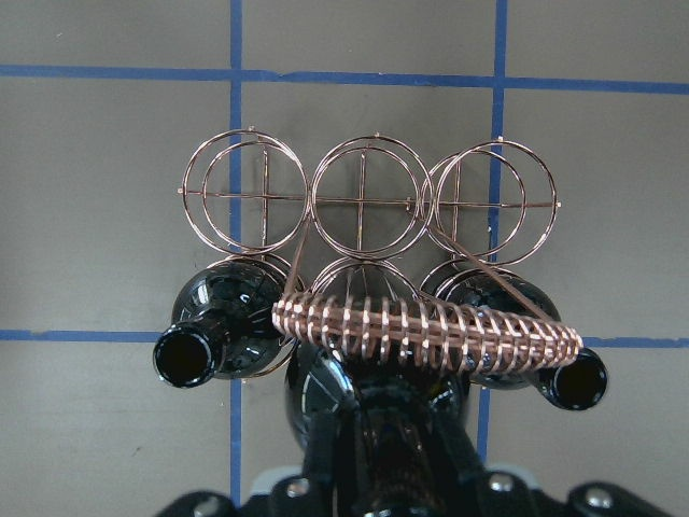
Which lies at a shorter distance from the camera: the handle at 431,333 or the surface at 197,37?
The handle at 431,333.

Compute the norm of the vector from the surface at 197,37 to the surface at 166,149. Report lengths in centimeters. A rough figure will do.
Roughly 10 cm.

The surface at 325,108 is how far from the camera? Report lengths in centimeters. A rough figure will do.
Roughly 45 cm.

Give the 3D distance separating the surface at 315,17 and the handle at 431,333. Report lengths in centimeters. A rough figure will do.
Roughly 38 cm.

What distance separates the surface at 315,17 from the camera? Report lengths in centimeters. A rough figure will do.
Roughly 44 cm.

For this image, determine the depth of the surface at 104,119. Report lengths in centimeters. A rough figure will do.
Roughly 44 cm.

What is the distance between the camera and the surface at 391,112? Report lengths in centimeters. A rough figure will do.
Roughly 45 cm.

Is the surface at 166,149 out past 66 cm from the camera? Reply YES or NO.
NO.

